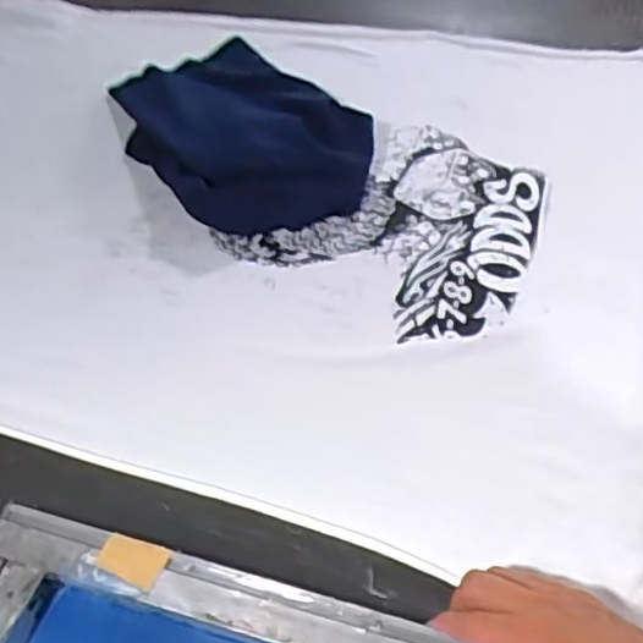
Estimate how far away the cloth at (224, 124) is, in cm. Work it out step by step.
Edges: (131, 77), (355, 210)
Real span ≈ 27.5 cm
Span in pixels = √((355 − 131)² + (210 − 77)²) = 261 px
Focal length ≈ 760 px
Depth = focal length × real span / span in pixels = 760 × 27.5 / 261 = 80.1 cm
